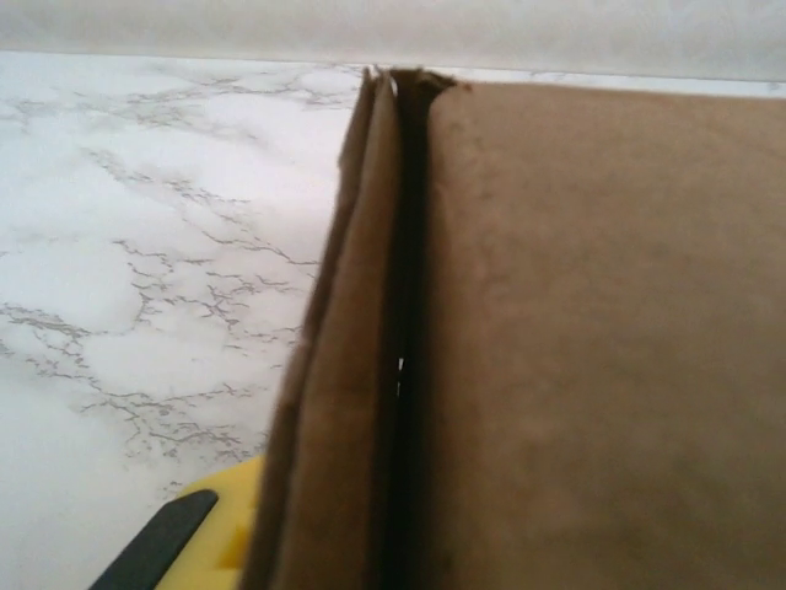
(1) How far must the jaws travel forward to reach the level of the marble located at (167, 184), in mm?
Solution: 186
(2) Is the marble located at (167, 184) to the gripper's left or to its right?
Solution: left
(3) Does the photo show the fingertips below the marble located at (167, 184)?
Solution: yes
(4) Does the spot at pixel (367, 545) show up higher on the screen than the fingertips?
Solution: no
